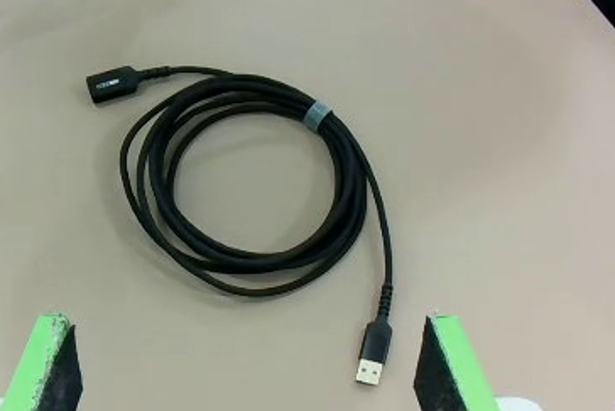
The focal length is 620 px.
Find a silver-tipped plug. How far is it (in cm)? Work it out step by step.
Position in the image: (375, 347)
Edges: (366, 385), (382, 315)
Size in the image = √((382 - 366)² + (385 - 315)²) = 72 px
Real size ≈ 3.9 cm
Distance from the camera = focal length · real size / size in the image = 620 · 3.9 / 72 = 33.6 cm
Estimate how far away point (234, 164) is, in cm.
37.7
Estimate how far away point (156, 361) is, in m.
0.312
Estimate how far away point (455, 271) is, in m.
0.351
